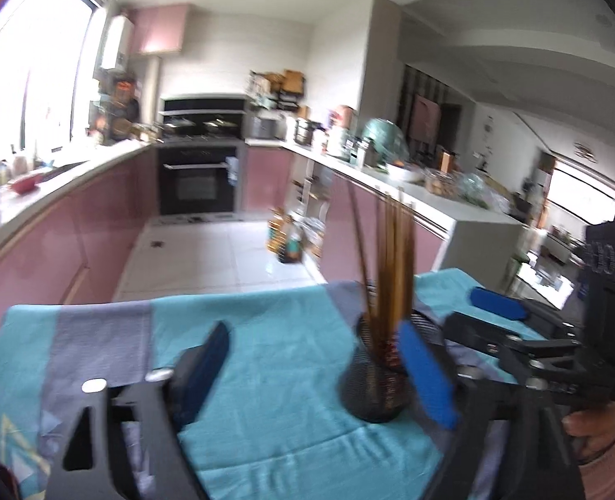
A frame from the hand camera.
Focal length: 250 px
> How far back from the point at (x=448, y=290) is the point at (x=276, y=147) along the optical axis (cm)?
Around 173 centimetres.
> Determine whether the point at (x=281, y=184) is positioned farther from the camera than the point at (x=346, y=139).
Yes.
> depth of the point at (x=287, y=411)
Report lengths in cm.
Around 22 centimetres.
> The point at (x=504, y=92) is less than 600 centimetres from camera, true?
Yes.
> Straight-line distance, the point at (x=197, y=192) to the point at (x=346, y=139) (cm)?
Around 137 centimetres.
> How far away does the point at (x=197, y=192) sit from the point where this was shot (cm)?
Around 212 centimetres.
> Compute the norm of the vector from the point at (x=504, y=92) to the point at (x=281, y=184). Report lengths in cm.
Around 369 centimetres.
